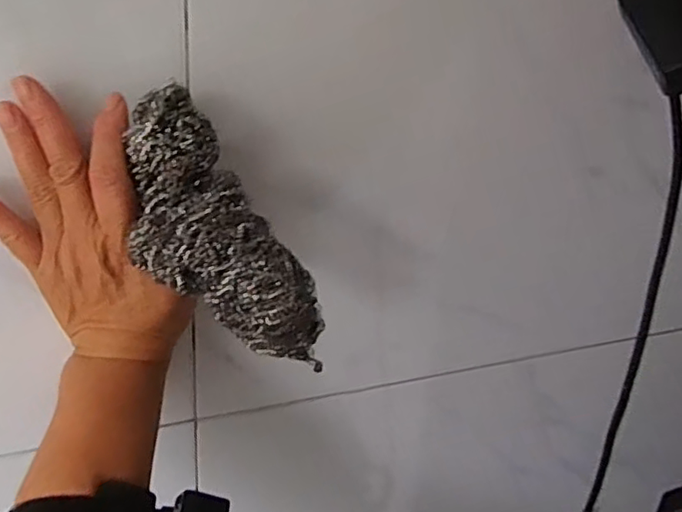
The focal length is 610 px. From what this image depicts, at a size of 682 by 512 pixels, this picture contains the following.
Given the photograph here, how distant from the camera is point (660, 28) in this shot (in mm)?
342

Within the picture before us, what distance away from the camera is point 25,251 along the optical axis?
315 mm

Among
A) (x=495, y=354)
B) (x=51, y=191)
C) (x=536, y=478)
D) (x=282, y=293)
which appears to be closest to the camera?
(x=282, y=293)

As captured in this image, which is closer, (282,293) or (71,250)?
(282,293)

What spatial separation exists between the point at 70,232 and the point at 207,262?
84 mm

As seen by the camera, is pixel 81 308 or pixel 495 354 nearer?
pixel 81 308

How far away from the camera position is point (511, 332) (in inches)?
20.63

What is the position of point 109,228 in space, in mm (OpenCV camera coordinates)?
(-119, -14, 306)

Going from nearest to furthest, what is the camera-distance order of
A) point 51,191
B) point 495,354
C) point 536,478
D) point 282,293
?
point 282,293
point 51,191
point 495,354
point 536,478

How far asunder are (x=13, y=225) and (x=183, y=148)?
4.01 inches

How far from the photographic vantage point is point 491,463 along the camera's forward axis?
62.1cm

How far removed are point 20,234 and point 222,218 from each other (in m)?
0.116

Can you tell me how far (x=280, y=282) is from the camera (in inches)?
11.12

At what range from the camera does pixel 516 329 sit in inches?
20.63

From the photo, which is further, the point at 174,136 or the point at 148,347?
the point at 148,347

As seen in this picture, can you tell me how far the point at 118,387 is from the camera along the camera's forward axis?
1.014ft

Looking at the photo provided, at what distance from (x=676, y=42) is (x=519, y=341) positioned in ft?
0.866

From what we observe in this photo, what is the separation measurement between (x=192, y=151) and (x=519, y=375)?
39.7cm

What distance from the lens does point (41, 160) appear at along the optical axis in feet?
0.997

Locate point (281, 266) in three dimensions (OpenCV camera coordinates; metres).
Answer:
(-0.029, 0.005, 0.286)

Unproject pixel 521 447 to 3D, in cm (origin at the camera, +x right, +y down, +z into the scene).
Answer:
(17.7, 19.0, 60.4)

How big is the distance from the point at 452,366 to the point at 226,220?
30.5cm

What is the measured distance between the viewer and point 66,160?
0.996 feet
